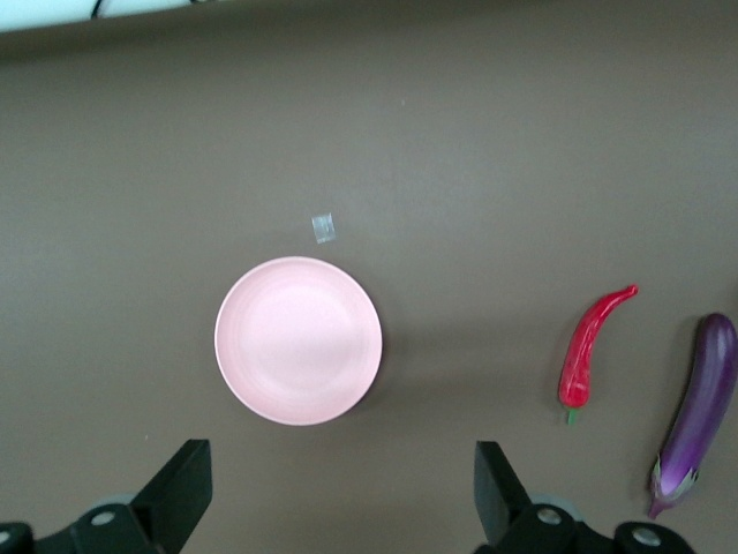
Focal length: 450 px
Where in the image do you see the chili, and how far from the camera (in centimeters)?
column 579, row 367, 50 centimeters
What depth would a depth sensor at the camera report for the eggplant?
49 centimeters.
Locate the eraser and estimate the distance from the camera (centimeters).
No eraser in this image.
